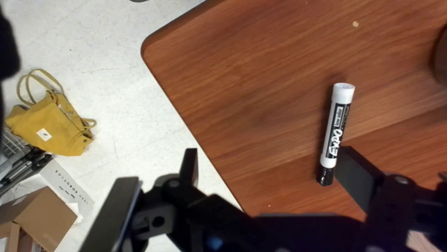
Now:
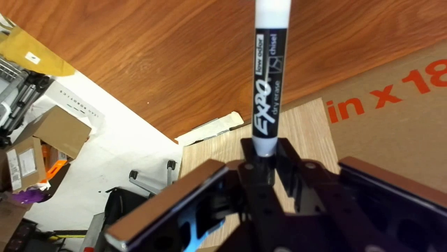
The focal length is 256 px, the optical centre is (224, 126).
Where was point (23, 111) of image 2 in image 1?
[4, 190]
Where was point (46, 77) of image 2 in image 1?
[48, 155]
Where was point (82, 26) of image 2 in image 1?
[249, 134]
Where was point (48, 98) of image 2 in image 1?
[41, 177]
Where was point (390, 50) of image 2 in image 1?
out of view
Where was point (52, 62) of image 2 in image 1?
[63, 140]
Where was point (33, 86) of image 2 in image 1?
[29, 163]
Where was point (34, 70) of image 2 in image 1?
[39, 147]
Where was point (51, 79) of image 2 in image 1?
[51, 158]
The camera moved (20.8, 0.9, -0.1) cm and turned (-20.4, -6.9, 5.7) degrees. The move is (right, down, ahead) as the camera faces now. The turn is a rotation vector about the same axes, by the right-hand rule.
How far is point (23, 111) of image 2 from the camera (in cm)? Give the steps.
Match in image 1: (4, 190)
Lens distortion: small
Without the rotation = (4, 190) rotated by (20.4, 6.9, -5.7) degrees = (61, 114)
Parallax in x = 61 - 23 = 38 px
Pixels from centre = 61 - 224 = -163 px
Depth = (focal length × move right - pixels from centre × move ahead) / parallax = (256 × 20.8 - (-163) × (-0.1)) / 38 = (5324.8 - 16.3) / 38 = 5308.5 / 38 = 139.7 cm
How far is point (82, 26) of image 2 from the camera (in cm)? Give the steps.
Match in image 1: (249, 134)
Lens distortion: small
Without the rotation = (249, 134) rotated by (20.4, 6.9, -5.7) degrees = (279, 35)
Parallax in x = 279 - 82 = 197 px
Pixels from centre = 279 - 224 = 55 px
Depth = (focal length × move right - pixels from centre × move ahead) / parallax = (256 × 20.8 - 55 × (-0.1)) / 197 = (5324.8 - (-5.5)) / 197 = 5330.3 / 197 = 27.1 cm
